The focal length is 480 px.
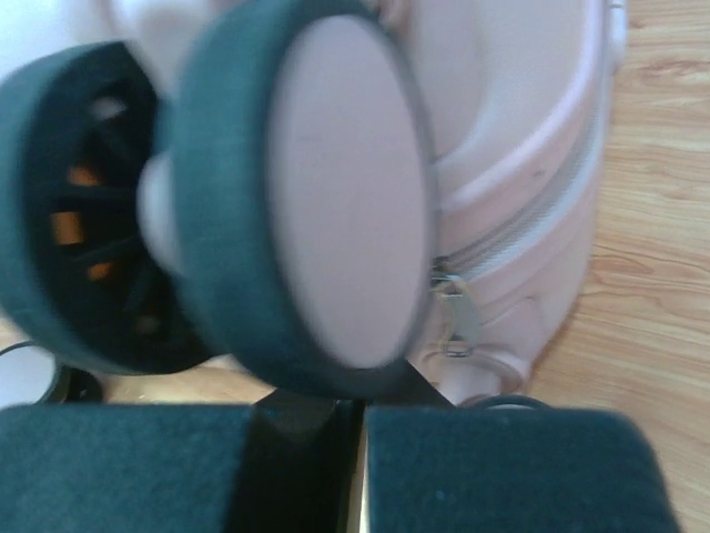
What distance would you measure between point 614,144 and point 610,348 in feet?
0.479

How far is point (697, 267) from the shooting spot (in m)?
0.223

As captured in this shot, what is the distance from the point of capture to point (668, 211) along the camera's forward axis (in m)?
0.248

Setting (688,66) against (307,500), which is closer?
(307,500)

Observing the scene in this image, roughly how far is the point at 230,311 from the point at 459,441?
4.4 cm

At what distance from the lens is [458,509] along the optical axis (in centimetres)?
2.9

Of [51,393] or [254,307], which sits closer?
[254,307]

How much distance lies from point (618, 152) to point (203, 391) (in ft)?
0.976

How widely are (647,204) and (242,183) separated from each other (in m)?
0.263

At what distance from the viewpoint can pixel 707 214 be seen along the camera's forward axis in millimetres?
238

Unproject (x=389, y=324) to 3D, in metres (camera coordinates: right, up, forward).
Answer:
(0.007, -0.011, 0.087)

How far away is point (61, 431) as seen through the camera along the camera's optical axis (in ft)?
0.112

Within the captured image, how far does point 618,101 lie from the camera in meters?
0.314

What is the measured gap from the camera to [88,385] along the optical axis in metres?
0.327

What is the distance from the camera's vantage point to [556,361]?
223 mm

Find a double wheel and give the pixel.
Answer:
[332,189]

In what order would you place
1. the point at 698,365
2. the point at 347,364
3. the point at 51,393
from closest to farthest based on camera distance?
1. the point at 347,364
2. the point at 698,365
3. the point at 51,393

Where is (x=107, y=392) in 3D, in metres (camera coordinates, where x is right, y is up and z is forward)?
(-0.167, -0.085, 0.334)
